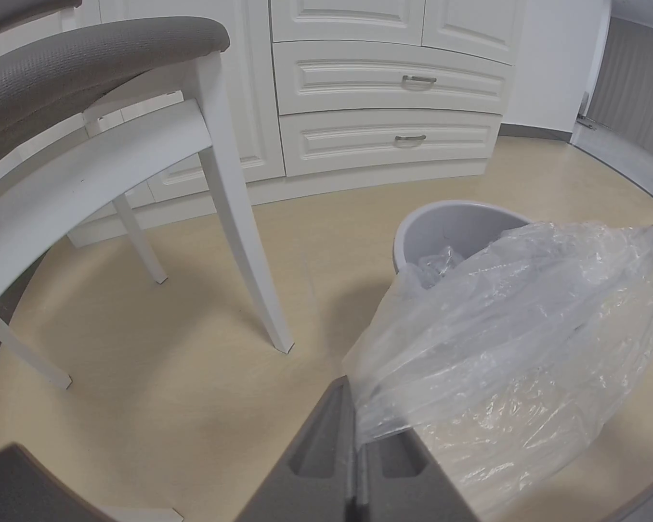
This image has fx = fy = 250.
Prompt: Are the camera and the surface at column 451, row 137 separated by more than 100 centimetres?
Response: Nope.

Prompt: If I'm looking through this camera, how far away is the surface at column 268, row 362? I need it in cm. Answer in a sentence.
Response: Its depth is about 40.6 centimetres.

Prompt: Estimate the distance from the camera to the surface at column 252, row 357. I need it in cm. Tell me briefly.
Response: Somewhere near 41.4 centimetres.

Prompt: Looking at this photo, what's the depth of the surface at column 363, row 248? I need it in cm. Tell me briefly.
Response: Roughly 59.8 centimetres from the viewpoint.

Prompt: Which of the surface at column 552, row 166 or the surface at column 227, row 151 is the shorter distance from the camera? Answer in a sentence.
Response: The surface at column 227, row 151 is closer.

